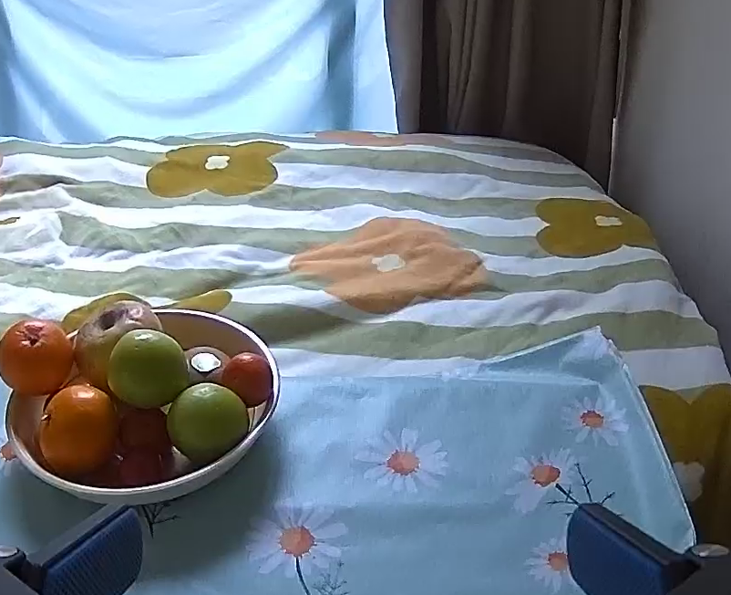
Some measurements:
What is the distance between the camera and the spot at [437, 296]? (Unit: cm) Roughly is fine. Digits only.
97
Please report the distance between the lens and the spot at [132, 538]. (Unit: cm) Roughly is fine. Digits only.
12
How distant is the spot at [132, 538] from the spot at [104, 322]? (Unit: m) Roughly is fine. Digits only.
0.39
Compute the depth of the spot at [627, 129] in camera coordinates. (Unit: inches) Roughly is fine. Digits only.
58
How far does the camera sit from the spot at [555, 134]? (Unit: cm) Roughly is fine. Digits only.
162
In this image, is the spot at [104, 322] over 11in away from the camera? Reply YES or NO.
YES
